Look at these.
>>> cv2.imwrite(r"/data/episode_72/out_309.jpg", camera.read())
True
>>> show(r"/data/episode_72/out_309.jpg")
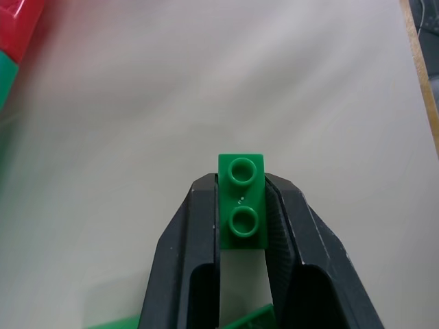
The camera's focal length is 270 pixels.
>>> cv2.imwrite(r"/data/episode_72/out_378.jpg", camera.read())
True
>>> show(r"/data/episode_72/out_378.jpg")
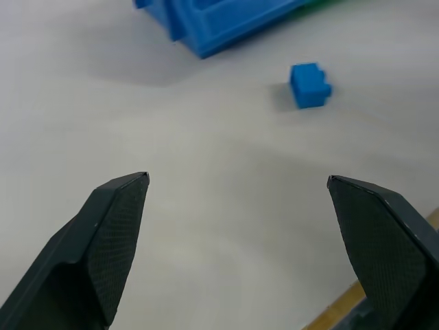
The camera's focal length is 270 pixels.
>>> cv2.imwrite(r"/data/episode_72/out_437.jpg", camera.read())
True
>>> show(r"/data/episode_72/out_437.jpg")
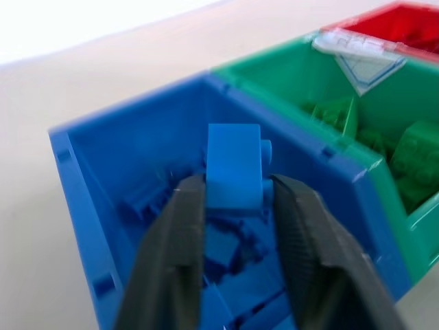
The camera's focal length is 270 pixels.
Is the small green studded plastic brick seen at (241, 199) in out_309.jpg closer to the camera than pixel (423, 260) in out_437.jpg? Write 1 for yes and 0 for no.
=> 1
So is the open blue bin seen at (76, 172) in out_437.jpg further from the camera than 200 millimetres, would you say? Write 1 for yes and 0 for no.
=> 0
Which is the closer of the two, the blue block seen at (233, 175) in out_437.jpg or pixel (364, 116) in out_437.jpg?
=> The blue block seen at (233, 175) in out_437.jpg.
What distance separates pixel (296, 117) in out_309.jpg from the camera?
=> 115 millimetres.
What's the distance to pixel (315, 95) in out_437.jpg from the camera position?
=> 267 millimetres.
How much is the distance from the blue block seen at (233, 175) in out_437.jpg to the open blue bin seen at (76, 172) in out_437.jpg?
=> 97 millimetres.
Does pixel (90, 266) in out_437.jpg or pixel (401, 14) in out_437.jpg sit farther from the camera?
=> Pixel (401, 14) in out_437.jpg.
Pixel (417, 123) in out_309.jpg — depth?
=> 113 millimetres.
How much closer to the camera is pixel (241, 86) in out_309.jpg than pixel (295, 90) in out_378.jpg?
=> 72 millimetres.
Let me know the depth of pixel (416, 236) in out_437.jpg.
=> 120 millimetres.
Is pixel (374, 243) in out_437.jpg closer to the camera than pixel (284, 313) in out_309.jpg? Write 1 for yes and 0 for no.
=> 0
